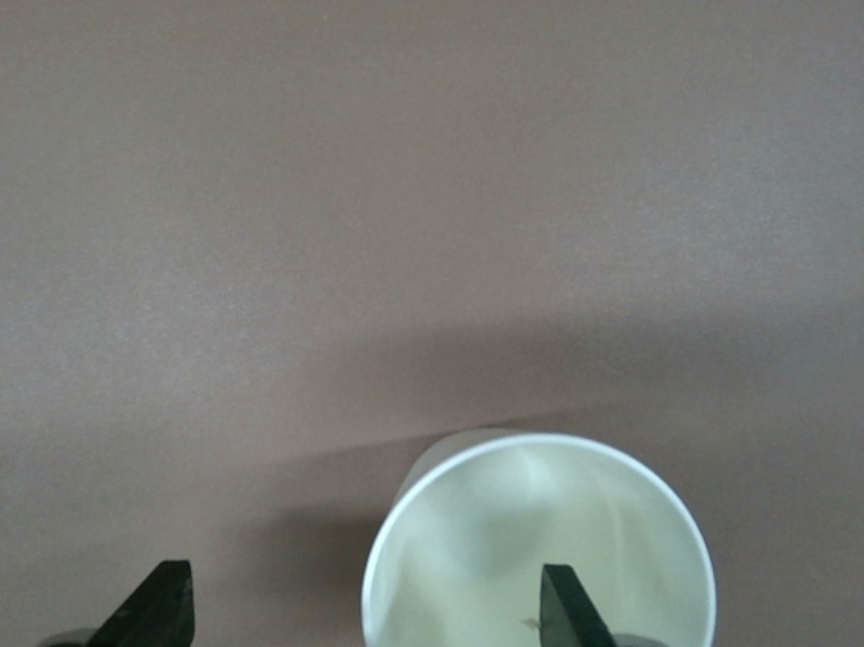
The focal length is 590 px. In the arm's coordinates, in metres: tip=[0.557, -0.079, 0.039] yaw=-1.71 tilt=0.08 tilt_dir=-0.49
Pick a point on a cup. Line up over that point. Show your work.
Cup: pixel (495, 504)
Where the gripper would land: (366, 596)
Gap right in the picture ≈ 0.043 m
Gap up in the picture ≈ 0.015 m
Picture right, in the arm's axes = (cos(yaw), sin(yaw)) = (cos(-1.71), sin(-1.71)) = (-0.139, -0.990)
Picture up, in the arm's axes = (-sin(yaw), cos(yaw)) = (0.990, -0.139)
Move = gap right * picture right + gap up * picture up = 0.043 * (-0.139, -0.990) + 0.015 * (0.990, -0.139) = (0.009, -0.045) m
Target = tip + move = (0.557, -0.079) + (0.009, -0.045) = (0.566, -0.124) m
Distance to move = sqrt(0.009^2 + (-0.045)^2) = 0.046 m
Lined up before moving (within 0.02 m)? 0.046 >= 0.02, so no
